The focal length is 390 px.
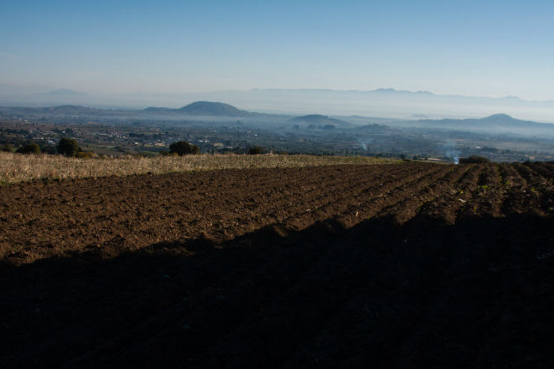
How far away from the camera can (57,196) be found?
13807 millimetres

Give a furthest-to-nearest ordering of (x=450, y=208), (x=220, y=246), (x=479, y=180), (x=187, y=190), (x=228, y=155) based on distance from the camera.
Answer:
(x=228, y=155) > (x=479, y=180) > (x=187, y=190) > (x=450, y=208) > (x=220, y=246)

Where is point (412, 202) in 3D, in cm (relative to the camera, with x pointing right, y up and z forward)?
(490, -67, 1393)

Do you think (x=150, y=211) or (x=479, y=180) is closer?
(x=150, y=211)

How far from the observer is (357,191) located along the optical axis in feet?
55.9

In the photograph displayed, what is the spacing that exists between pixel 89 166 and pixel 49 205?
959 cm

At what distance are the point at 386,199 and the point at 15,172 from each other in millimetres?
16156

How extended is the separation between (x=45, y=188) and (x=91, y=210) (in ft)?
16.8

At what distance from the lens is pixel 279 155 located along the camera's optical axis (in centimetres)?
3904

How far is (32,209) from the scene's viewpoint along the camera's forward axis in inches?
457

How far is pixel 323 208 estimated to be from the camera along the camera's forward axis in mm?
13048

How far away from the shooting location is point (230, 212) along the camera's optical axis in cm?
1229

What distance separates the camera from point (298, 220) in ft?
36.7

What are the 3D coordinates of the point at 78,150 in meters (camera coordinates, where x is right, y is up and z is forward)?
(-21.68, 3.71, 42.04)

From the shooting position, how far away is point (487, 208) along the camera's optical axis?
1307cm

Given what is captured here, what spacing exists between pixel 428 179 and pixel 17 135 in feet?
233

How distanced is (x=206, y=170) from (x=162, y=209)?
12447 mm

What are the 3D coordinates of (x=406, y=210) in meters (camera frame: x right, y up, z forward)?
(4.21, -0.85, 12.53)

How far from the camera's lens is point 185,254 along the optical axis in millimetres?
8260

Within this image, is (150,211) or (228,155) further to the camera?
(228,155)

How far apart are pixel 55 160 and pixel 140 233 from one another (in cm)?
1706

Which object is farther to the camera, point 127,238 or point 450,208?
point 450,208

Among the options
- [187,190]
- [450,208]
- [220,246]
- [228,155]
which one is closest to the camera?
[220,246]
